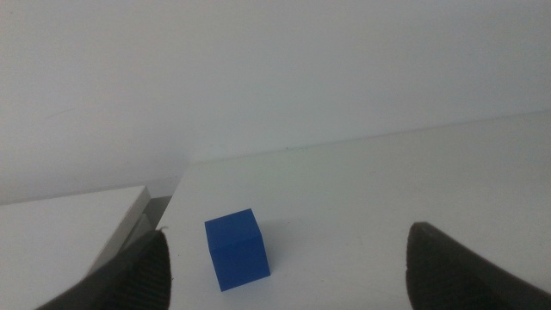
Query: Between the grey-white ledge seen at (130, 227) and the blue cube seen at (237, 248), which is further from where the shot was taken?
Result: grey-white ledge
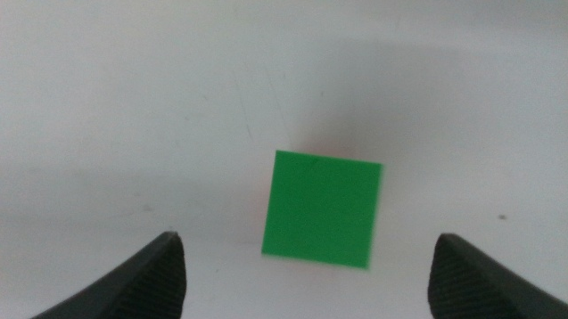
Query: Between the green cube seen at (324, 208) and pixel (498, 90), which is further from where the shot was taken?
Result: pixel (498, 90)
